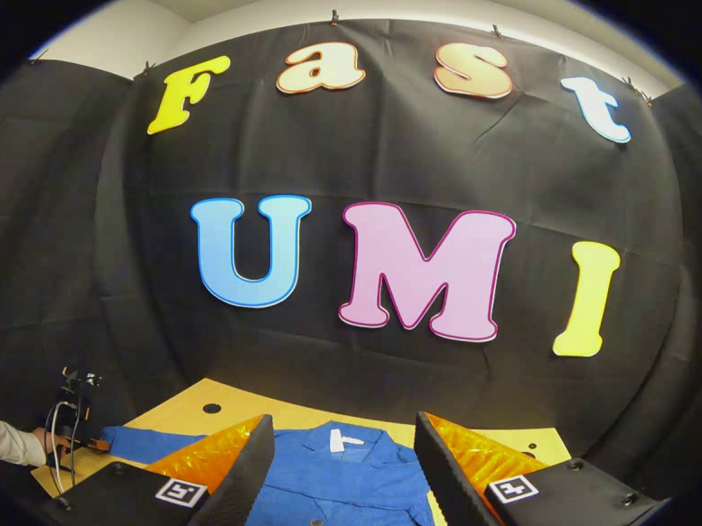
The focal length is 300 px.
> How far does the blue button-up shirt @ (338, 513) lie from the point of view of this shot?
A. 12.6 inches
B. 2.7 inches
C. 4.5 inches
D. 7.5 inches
A. 12.6 inches
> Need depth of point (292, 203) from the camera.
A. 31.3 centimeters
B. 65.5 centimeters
B. 65.5 centimeters
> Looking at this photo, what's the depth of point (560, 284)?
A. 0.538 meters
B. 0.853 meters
A. 0.538 meters
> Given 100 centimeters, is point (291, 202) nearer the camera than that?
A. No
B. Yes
B. Yes
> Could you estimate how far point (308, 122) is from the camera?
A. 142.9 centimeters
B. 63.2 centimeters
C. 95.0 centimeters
B. 63.2 centimeters
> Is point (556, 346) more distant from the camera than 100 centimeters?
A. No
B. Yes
A. No
